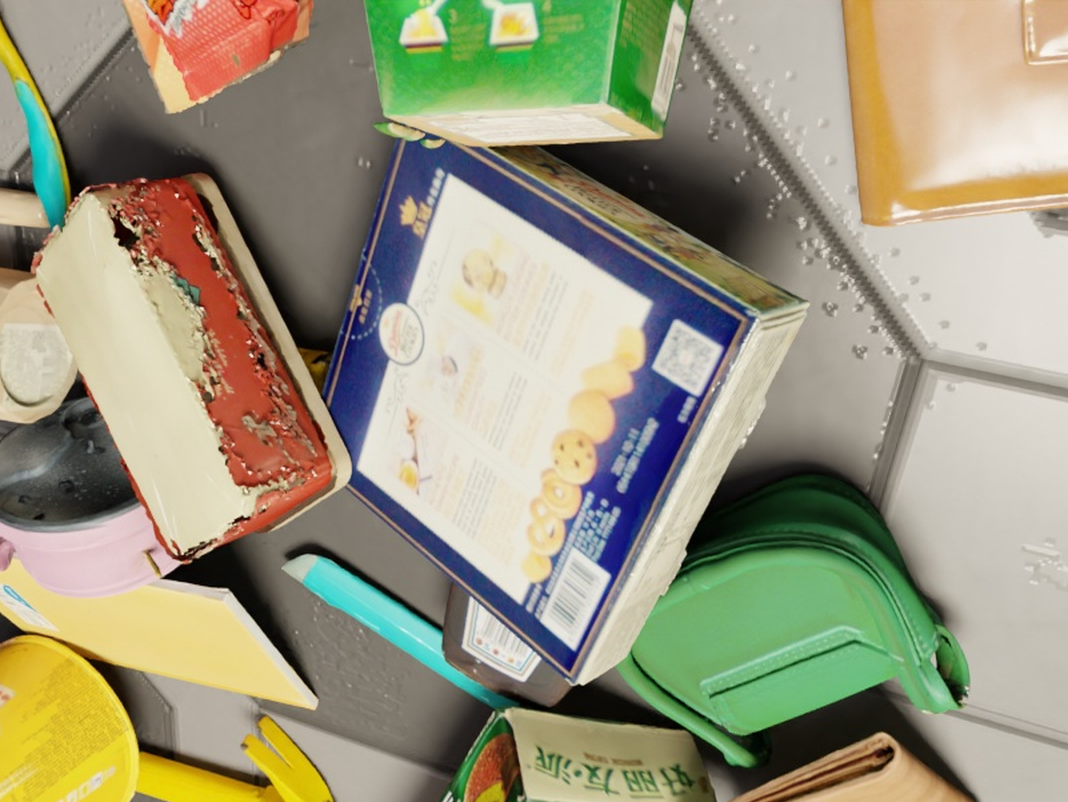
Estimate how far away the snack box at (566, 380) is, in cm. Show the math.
Edge pixels: (351, 287), (715, 493)
True size parallel to the image plane ≈ 17.7 cm
Apparent size = √((715 − 351)² + (493 − 287)²) = 418 px
Focal length ≈ 1220 px
Distance = focal length × true size / apparent size = 1220 × 17.7 / 418 = 51.7 cm
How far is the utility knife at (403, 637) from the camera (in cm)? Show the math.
Edge pixels: (293, 559), (518, 704)
True size parallel to the image plane ≈ 14.8 cm
Apparent size = √((518 − 293)² + (704 − 559)²) = 268 px
Distance = focal length × true size / apparent size = 1220 × 14.8 / 268 = 67.4 cm
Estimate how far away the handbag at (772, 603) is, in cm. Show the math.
Edge pixels: (632, 687), (891, 531)
True size parallel to the image plane ≈ 13.5 cm
Apparent size = √((891 − 632)² + (687 − 531)²) = 302 px
Distance = focal length × true size / apparent size = 1220 × 13.5 / 302 = 54.5 cm
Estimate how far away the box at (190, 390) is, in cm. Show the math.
Edge pixels: (104, 186), (271, 530)
True size parallel to the image plane ≈ 17.9 cm
Apparent size = √((271 − 104)² + (530 − 186)²) = 382 px
Distance = focal length × true size / apparent size = 1220 × 17.9 / 382 = 57.2 cm
